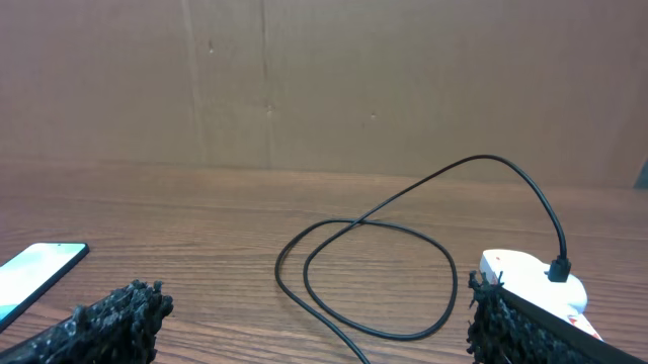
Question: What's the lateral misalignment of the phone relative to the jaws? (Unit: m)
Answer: left 0.328 m

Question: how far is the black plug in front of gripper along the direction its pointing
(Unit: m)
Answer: 0.150 m

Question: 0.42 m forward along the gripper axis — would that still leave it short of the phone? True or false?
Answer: false

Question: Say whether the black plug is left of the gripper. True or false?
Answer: false

